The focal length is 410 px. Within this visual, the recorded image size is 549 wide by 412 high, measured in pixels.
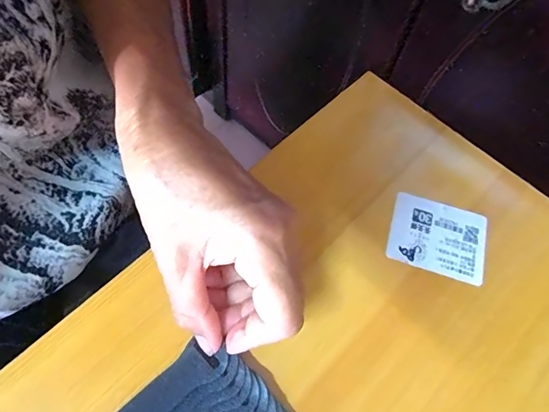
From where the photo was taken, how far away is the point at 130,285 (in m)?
0.242

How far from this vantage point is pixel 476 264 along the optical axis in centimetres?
27.1

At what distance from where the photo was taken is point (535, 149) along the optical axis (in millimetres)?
426

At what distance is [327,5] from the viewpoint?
0.484 metres

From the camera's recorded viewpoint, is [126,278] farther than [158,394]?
Yes

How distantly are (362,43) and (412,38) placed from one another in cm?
5.8

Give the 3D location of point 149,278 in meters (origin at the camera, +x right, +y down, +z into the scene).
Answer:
(-0.075, 0.043, 0.244)

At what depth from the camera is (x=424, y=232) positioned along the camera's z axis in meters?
0.276

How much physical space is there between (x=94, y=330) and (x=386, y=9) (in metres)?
0.418

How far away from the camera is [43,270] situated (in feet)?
0.838

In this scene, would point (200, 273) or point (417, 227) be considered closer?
point (200, 273)

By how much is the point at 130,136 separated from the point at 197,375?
0.128m

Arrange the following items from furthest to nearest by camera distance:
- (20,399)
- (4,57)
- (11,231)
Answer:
(11,231) → (20,399) → (4,57)

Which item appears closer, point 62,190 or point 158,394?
point 158,394

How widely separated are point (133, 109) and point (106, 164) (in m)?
0.115

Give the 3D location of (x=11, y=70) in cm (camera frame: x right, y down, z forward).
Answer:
(-12.1, -6.2, 18.2)

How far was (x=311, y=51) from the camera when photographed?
523mm

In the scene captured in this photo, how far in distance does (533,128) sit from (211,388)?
390 millimetres

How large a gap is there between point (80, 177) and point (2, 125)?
9.9 centimetres

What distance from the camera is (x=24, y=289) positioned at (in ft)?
0.806

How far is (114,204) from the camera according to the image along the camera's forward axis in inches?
11.61

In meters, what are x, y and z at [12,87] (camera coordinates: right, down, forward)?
(-0.123, -0.056, 0.186)

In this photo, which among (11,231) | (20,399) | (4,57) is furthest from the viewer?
(11,231)
